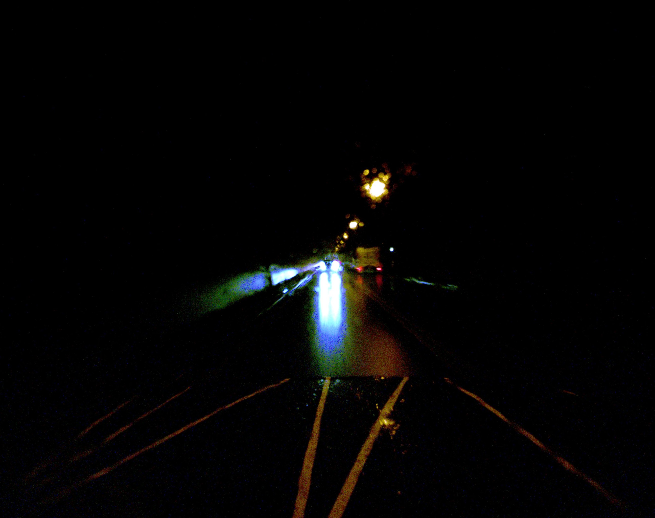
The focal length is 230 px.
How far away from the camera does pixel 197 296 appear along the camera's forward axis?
18.8 ft

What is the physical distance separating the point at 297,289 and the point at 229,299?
6295mm

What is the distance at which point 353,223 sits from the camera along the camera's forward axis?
71.7 ft

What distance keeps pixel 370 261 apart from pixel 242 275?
1243 cm

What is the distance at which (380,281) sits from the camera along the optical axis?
19340 millimetres

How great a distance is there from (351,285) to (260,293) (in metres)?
6.10

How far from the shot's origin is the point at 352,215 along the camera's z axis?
17858 millimetres

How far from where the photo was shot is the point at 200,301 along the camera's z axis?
5808 millimetres

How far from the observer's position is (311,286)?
48.1ft

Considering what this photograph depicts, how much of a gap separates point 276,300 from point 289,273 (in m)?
9.44

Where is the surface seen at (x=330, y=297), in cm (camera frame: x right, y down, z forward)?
(7, 160, 1020)

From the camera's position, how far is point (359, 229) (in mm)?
26182

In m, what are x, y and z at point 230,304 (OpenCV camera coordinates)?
(-3.16, 1.39, 7.42)

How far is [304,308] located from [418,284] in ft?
29.1

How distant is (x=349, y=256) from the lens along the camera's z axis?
19341mm

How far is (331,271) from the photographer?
92.3 feet

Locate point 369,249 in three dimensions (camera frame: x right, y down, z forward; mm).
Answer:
(3435, -991, 19265)
